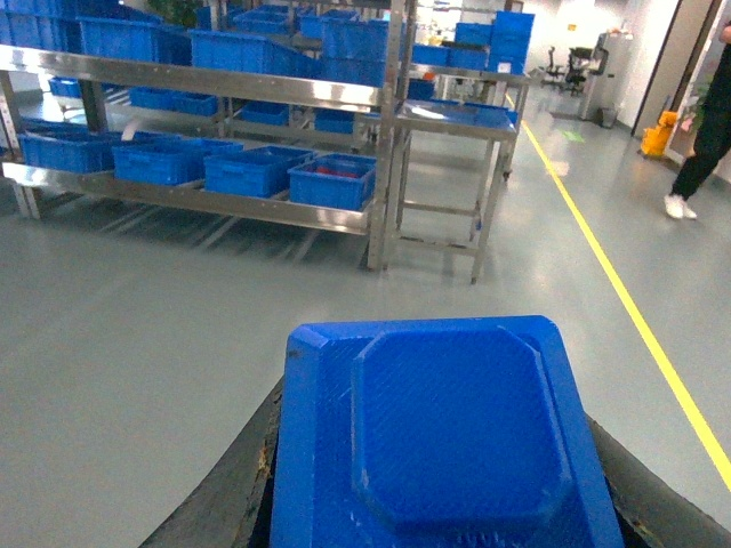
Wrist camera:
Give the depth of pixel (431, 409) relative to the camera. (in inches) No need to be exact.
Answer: It's about 3 inches away.
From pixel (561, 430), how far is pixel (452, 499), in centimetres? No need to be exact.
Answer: They're about 2 centimetres apart.
